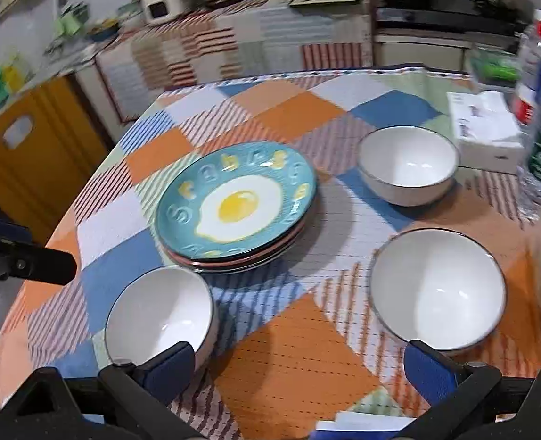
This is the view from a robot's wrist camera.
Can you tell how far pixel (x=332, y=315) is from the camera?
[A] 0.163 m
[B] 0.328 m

[B] 0.328 m

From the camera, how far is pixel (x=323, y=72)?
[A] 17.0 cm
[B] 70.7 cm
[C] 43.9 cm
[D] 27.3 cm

[B] 70.7 cm

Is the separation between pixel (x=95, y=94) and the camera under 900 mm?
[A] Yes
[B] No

[B] No

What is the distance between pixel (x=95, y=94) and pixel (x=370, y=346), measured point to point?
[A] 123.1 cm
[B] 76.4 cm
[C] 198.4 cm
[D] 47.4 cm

[C] 198.4 cm

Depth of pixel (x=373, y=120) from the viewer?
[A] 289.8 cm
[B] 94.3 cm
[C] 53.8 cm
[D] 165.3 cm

[C] 53.8 cm

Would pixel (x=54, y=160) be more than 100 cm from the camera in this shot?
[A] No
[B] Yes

[A] No

